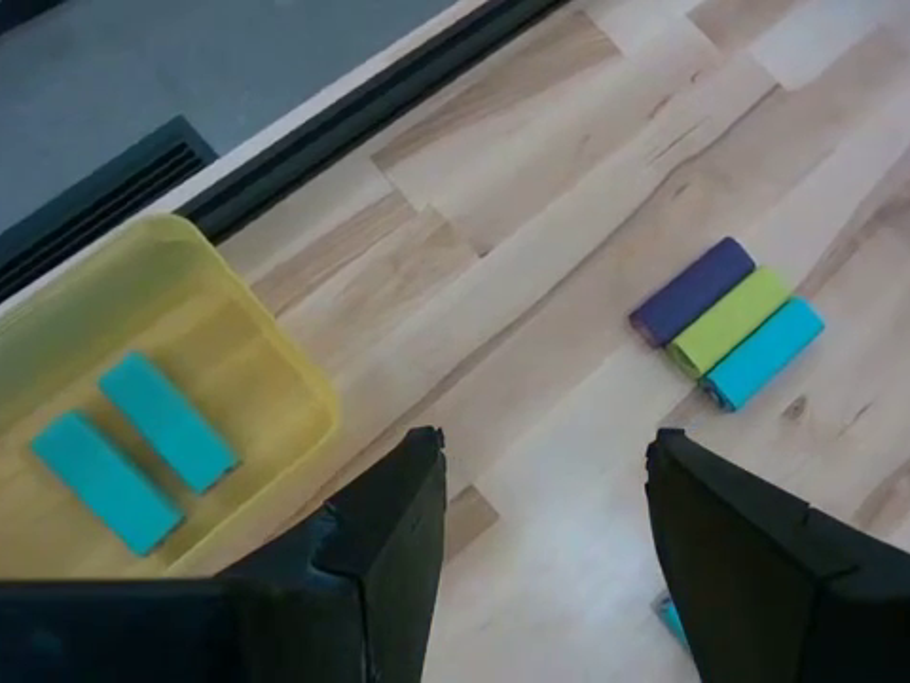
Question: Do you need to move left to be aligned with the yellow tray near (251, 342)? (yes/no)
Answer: Yes

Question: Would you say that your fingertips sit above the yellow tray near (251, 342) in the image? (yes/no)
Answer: No

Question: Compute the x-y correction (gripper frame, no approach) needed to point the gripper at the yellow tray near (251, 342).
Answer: Left 5.4 in, down 2.0 in

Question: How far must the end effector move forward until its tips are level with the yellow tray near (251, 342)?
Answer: 8.1 in

